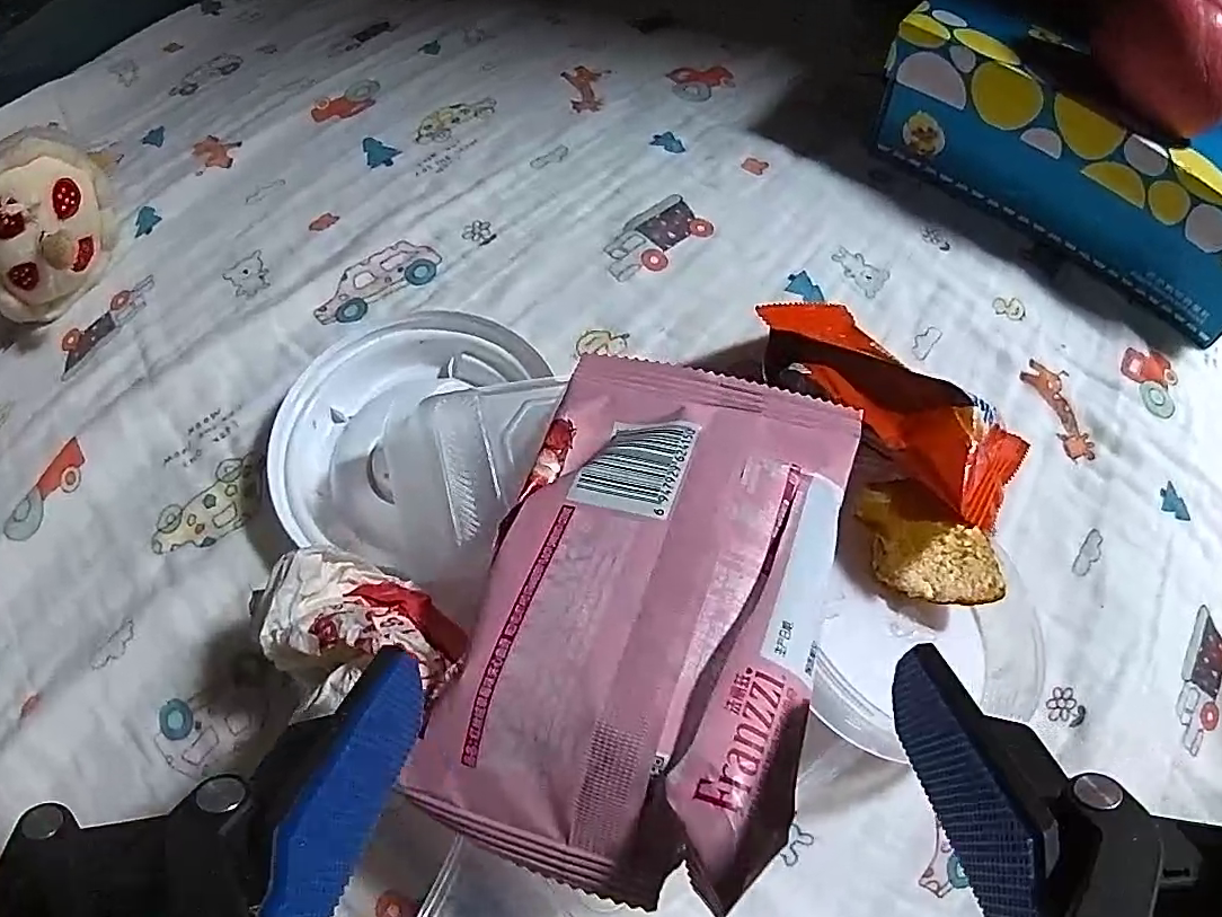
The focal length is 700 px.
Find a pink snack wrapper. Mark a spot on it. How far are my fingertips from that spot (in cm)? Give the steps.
Where the fingertips would meet: at (650, 650), depth ≈ 13.1 cm
Pink snack wrapper: at (619, 723), depth ≈ 11.6 cm
Forward = object depth − fingertip depth = 11.6 − 13.1 = -1.5 cm
Right of the fingertips ≈ -0.5 cm
Down from the fingertips ≈ 0.9 cm
Straight-line distance = √(forward² + right² + down²) = √((-1.5)² + (-0.5)² + 0.9²) = 1.8 cm
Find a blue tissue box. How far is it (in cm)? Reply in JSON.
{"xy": [1183, 223], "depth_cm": 24.0}
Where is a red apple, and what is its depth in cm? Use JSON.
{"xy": [1163, 45], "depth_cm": 19.7}
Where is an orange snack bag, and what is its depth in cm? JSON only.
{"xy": [926, 422], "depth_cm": 18.5}
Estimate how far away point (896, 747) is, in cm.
15.7
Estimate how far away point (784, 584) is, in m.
0.140
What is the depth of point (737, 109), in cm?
33.8
